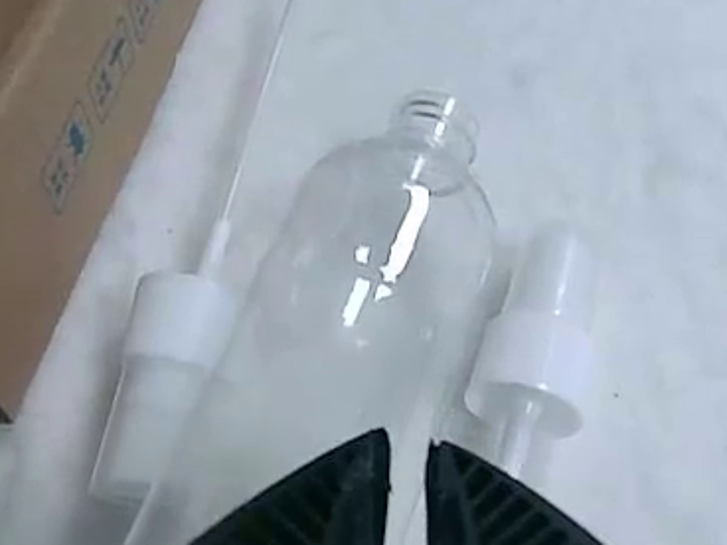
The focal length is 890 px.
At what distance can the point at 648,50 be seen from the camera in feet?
0.811

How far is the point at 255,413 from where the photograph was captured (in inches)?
7.46

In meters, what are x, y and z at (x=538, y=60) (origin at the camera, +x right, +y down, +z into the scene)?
(0.048, -0.058, 0.244)

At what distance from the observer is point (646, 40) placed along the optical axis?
24.9 centimetres

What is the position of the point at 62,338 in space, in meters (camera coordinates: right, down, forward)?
(-0.064, 0.014, 0.199)

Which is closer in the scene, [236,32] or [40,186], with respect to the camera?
[40,186]

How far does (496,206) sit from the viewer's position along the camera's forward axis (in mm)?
220

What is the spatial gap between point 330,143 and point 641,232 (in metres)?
0.081

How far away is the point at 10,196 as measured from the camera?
167 mm

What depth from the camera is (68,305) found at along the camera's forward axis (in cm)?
20.3

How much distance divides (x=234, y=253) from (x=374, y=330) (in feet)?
0.124

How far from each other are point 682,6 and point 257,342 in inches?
6.28

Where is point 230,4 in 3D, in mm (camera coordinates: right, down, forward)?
(-35, -72, 250)

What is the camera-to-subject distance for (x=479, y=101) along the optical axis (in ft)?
0.773

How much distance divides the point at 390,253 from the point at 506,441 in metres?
0.051

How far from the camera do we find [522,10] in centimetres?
25.3

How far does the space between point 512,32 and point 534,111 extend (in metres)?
0.028

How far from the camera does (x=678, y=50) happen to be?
24.8 cm
